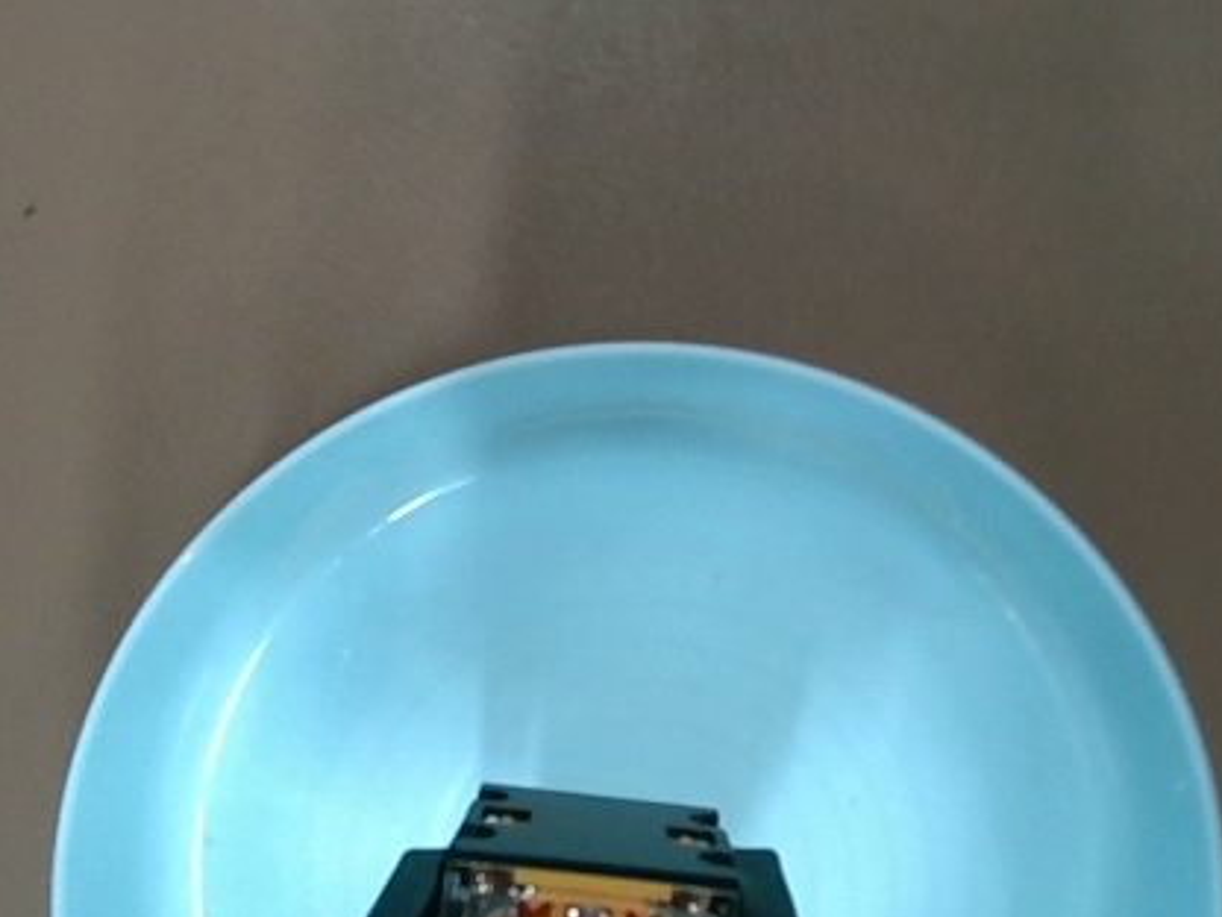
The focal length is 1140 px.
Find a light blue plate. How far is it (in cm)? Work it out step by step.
Location: (685, 574)
Edge pixels: (106, 676), (1197, 732)
Size in pixels = sqrt((1197 - 106)^2 + (732 - 676)^2) = 1092 px
Physical size ≈ 17.2 cm
Distance from the camera = focal length * physical size / size in pixels = 1140 * 17.2 / 1092 = 18.0 cm
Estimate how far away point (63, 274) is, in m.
0.188
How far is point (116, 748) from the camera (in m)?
0.179
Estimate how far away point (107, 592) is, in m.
0.192
